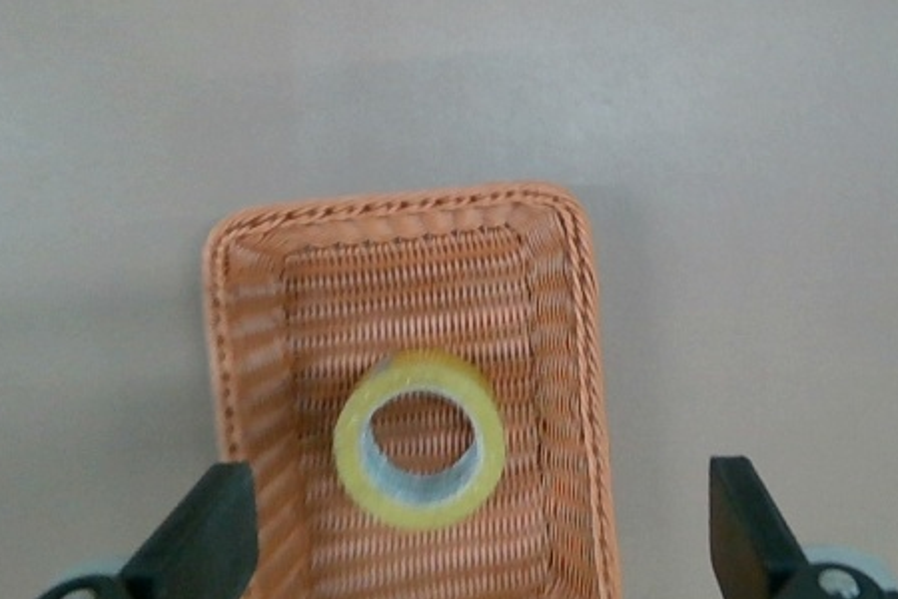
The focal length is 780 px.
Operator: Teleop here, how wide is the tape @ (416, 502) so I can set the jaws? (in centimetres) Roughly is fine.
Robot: about 11 centimetres
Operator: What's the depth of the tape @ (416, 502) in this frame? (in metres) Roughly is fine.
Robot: about 0.52 metres
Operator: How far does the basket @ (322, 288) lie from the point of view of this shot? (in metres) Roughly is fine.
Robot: about 0.54 metres
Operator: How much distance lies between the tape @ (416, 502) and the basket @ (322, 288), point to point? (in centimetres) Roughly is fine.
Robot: about 16 centimetres
